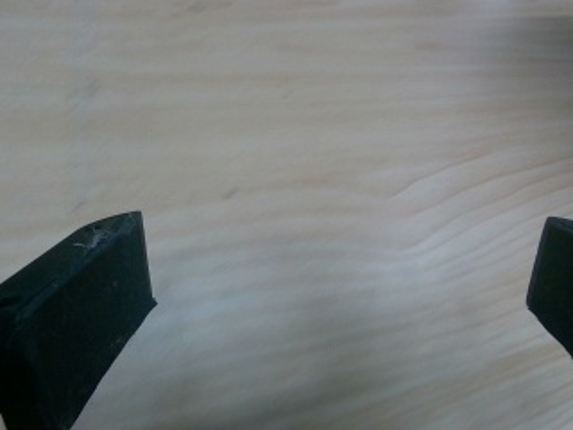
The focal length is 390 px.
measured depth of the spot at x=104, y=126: 17 cm
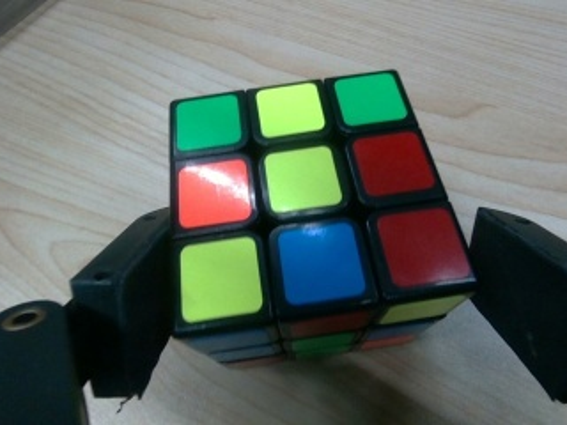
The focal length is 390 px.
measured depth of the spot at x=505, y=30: 18 cm
